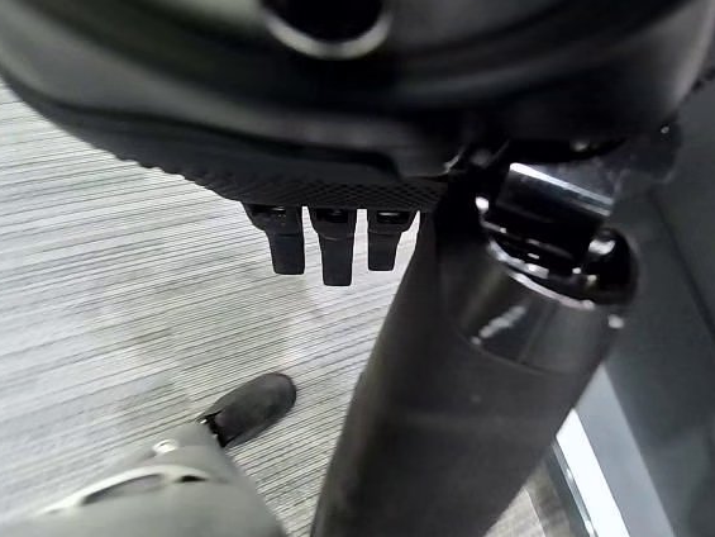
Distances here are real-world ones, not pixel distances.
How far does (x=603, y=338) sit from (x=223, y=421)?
1.775ft

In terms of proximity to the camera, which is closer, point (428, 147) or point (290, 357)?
point (428, 147)

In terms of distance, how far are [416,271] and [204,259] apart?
1.973 feet

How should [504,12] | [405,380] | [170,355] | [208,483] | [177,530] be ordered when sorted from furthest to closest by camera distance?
[170,355] → [208,483] → [177,530] → [405,380] → [504,12]

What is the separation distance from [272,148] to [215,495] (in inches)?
5.97

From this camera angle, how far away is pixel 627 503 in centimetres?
47.3

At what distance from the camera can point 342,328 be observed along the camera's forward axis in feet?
2.091

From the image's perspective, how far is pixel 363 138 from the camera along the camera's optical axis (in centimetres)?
6.0

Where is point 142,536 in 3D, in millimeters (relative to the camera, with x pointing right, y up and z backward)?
(-68, -85, -124)

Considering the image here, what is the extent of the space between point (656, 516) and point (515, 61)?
675 mm

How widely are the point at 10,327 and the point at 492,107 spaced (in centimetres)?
69.6

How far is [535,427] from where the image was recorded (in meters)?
0.071

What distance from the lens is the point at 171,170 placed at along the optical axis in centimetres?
7.5

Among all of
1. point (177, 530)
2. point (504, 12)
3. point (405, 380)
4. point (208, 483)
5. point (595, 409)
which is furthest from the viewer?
point (595, 409)

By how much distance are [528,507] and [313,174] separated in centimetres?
74.1

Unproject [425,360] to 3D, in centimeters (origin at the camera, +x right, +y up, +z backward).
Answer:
(1.4, -1.9, -7.6)

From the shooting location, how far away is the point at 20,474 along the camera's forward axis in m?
0.501

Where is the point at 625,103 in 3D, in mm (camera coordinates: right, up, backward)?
(36, 22, -50)

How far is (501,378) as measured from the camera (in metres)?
0.068

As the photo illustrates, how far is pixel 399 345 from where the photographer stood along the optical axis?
83mm

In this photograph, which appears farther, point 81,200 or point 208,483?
point 81,200

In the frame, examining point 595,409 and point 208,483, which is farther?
point 595,409

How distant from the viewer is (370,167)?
67 millimetres
